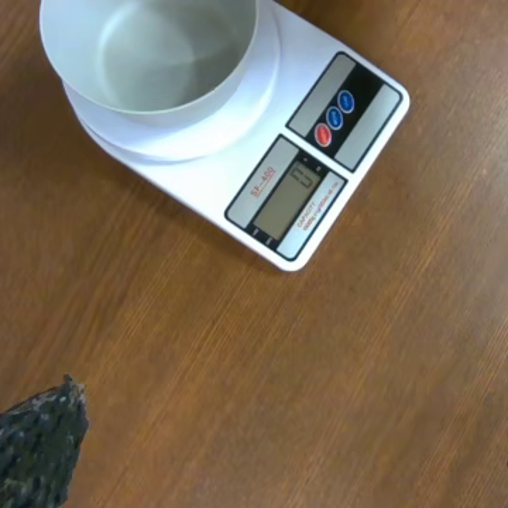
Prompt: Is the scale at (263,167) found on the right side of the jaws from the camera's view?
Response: nope

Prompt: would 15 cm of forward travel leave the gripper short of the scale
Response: yep

